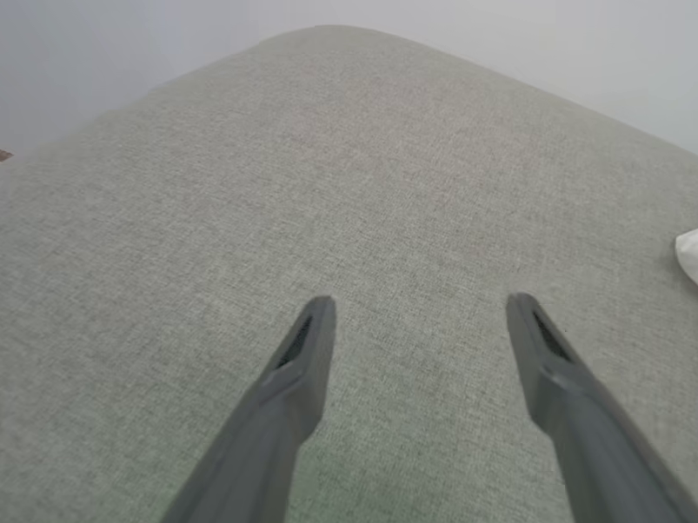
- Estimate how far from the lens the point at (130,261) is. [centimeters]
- 19.7cm
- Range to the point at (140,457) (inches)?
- 5.9in
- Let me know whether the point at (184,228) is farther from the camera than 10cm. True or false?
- true
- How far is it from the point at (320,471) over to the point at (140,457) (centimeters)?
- 5.8cm
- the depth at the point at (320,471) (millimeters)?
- 146mm
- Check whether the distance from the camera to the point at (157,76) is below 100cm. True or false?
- true
